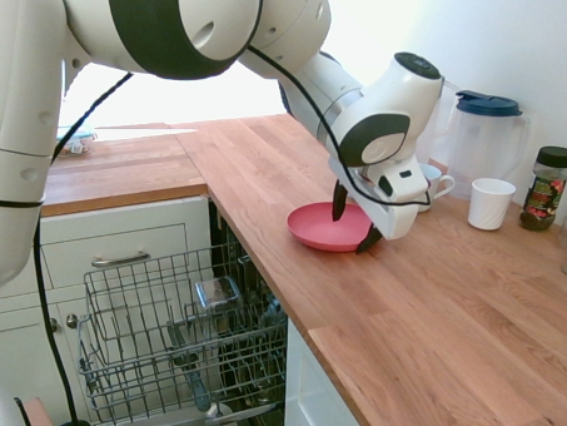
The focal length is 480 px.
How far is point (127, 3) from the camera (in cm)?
26.7
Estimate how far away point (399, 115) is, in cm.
62.6
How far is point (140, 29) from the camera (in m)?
0.275
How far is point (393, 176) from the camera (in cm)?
71.5
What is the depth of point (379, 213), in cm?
77.5
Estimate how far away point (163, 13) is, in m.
0.263
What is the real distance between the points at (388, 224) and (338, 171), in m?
0.151
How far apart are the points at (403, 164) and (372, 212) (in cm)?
9.7
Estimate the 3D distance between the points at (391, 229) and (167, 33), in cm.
54.9
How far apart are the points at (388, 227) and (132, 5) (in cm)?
56.7
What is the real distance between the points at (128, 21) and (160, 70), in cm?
3.6
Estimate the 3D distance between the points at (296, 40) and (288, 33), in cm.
1.3
